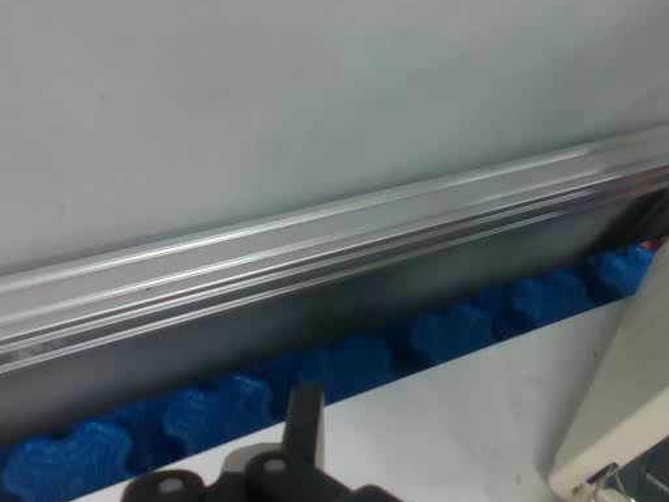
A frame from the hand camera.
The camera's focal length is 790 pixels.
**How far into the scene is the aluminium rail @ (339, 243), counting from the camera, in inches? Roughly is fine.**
26 inches

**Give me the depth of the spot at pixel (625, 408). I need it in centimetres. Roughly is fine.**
48 centimetres

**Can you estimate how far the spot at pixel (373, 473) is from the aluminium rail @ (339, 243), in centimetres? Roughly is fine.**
20 centimetres

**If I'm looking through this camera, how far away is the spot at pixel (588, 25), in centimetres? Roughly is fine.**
63 centimetres

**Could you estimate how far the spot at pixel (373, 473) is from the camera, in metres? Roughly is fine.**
0.55 metres

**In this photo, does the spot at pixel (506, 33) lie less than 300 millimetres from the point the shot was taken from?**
nope

